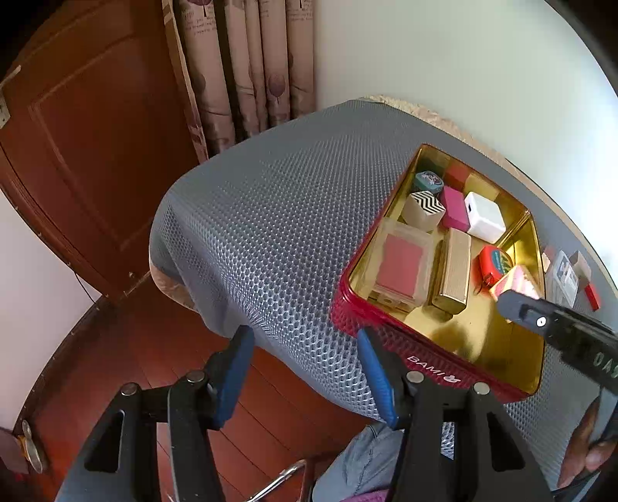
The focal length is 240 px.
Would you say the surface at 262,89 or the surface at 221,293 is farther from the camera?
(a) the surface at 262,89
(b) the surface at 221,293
(a)
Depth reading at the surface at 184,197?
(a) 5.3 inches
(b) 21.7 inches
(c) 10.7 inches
(c)
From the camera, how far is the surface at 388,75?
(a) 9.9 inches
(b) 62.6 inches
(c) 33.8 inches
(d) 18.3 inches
(d)
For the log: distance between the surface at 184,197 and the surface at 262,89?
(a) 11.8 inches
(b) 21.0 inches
(b)
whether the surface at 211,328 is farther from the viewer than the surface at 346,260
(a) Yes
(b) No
(a)
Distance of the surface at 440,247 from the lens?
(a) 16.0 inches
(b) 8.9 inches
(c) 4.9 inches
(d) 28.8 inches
(b)
